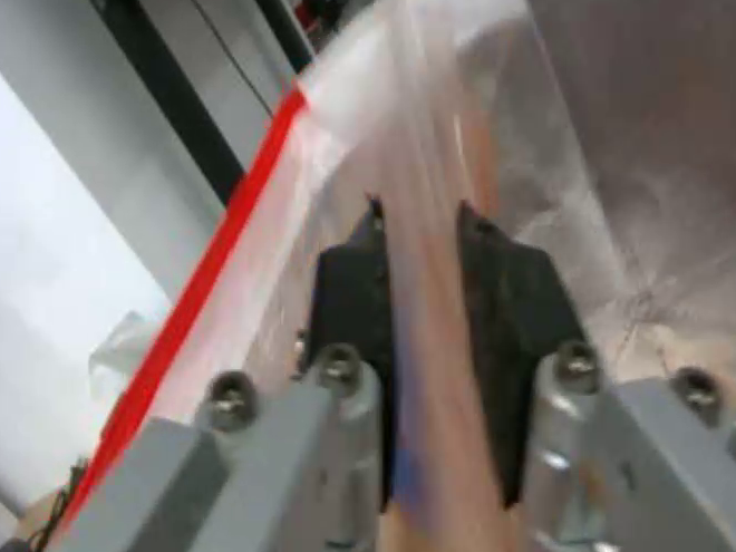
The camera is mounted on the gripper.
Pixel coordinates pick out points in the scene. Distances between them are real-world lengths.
### how far between pixel x=233, y=0 and pixel x=105, y=249
Write numbers in words.
Fifty-nine centimetres.

### Need depth of pixel x=98, y=281 from the camera. Write numbers in words.
Eighty-one centimetres.

### Depth estimate for pixel x=58, y=495, please. Write numbers in words.
Ninety-six centimetres.

### Can you tell if pixel x=233, y=0 is closer to the camera than pixel x=54, y=88? Yes or no?
No.

### Please compute the straight-line distance between pixel x=98, y=281 and pixel x=54, y=88. Write numbers in words.
Twenty-one centimetres.

### Please compute the straight-line distance between pixel x=175, y=203 and pixel x=58, y=495. Write numbers in words.
Forty-four centimetres.

